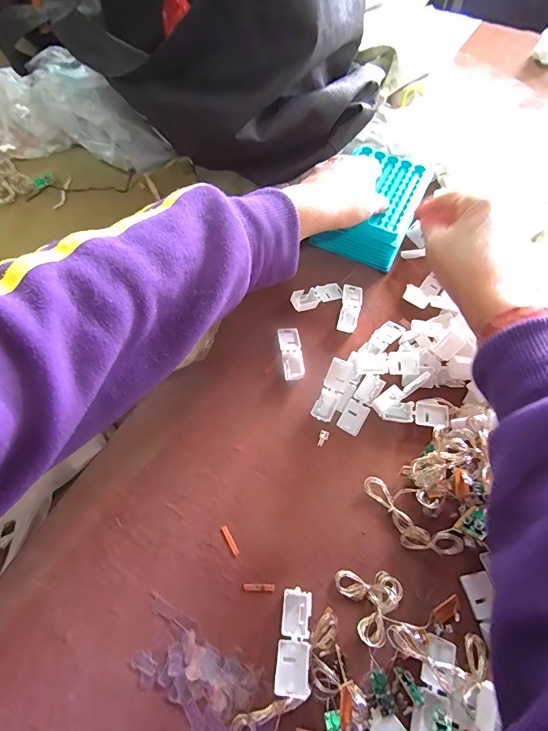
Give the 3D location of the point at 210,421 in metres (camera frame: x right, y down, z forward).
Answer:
(-0.055, 0.049, 0.327)

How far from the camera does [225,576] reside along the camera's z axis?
27.0 cm

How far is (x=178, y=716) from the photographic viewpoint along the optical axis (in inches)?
9.21

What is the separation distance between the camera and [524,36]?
2.284ft

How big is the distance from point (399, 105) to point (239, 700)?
665 millimetres

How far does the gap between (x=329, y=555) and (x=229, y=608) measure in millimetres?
79

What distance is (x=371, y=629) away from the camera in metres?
0.252

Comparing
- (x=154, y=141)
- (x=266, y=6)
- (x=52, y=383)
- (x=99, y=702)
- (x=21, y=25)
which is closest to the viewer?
(x=52, y=383)

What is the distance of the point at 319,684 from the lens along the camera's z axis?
238 millimetres

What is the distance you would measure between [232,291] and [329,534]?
0.192m

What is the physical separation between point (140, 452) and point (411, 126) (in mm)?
526

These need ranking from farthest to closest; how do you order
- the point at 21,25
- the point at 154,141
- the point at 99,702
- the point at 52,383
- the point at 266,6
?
1. the point at 154,141
2. the point at 21,25
3. the point at 266,6
4. the point at 99,702
5. the point at 52,383

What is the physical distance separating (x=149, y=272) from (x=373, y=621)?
267mm

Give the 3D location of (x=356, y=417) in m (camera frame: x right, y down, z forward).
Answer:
(0.071, 0.045, 0.326)

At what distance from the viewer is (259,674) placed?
0.799 feet

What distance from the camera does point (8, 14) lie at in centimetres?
31.4

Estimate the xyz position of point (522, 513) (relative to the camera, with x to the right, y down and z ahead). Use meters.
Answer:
(0.116, 0.069, 0.175)

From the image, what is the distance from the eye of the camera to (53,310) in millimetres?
180

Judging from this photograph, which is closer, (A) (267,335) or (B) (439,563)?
(B) (439,563)

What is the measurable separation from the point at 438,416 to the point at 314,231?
186 millimetres

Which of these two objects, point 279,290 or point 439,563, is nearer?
point 439,563

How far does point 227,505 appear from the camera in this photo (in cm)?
29.2
